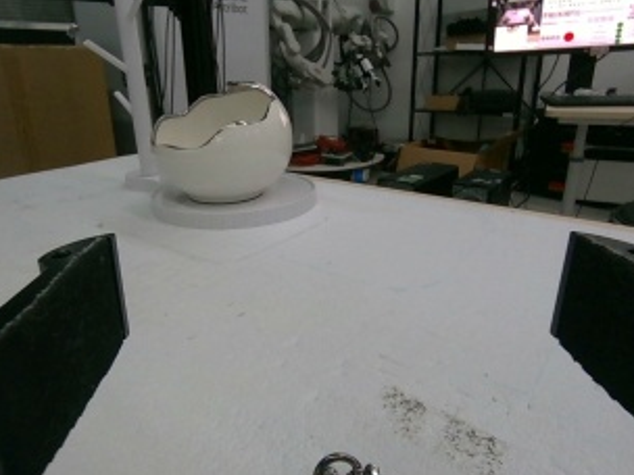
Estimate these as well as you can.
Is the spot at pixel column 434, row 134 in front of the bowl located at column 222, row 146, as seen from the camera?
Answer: no
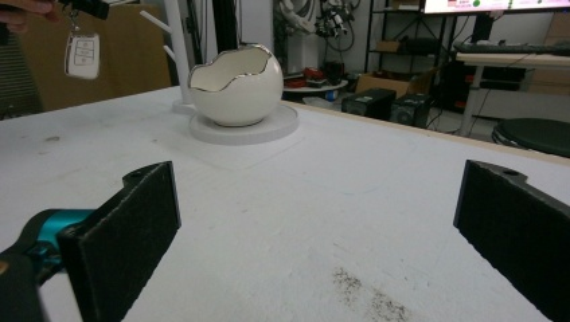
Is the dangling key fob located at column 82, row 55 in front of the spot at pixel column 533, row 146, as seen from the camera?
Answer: yes
